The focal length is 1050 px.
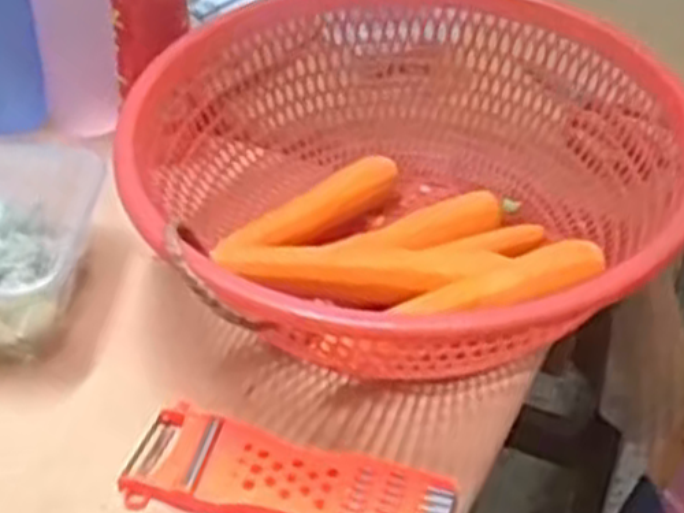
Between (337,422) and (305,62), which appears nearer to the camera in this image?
(337,422)

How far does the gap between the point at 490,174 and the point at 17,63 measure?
1.201 ft

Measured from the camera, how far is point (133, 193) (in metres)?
0.574

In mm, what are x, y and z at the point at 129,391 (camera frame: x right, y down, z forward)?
(-123, 78, 609)

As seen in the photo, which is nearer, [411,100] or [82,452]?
[82,452]

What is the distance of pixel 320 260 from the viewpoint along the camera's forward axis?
0.612 m

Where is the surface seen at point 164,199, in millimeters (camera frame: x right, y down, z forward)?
(-109, -35, 644)

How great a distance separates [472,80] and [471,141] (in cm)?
4.5

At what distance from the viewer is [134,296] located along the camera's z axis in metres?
0.669

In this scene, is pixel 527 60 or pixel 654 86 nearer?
pixel 654 86

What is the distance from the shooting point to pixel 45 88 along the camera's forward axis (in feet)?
2.642

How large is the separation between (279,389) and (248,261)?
80mm

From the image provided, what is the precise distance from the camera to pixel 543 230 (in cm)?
71.4

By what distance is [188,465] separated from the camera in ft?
1.818

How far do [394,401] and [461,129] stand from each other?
25.2 cm

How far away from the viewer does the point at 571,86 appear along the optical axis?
28.93 inches

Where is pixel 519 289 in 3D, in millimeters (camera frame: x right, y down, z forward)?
(105, 19, 622)

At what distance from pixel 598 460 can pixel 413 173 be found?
2.271ft

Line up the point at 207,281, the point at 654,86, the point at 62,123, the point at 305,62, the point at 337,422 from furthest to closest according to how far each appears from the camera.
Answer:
the point at 62,123 > the point at 305,62 > the point at 654,86 > the point at 337,422 > the point at 207,281

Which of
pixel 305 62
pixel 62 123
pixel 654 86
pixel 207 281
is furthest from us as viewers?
pixel 62 123

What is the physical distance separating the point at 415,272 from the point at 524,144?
18.2 cm

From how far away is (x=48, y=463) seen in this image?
1.857 feet

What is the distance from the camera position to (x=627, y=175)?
70.1 cm
